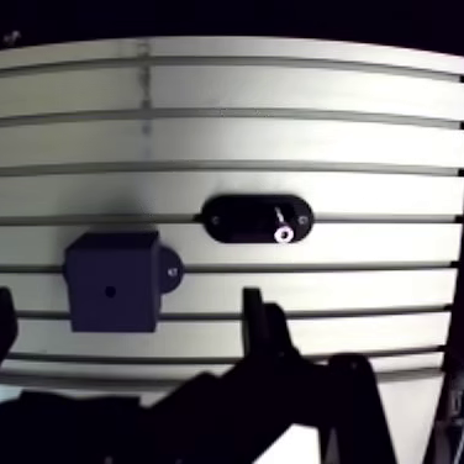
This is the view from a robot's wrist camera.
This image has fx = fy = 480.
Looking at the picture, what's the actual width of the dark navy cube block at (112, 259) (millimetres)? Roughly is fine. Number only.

78

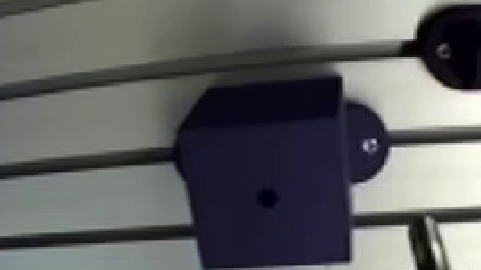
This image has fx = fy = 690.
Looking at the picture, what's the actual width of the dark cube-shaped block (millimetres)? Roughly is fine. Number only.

74

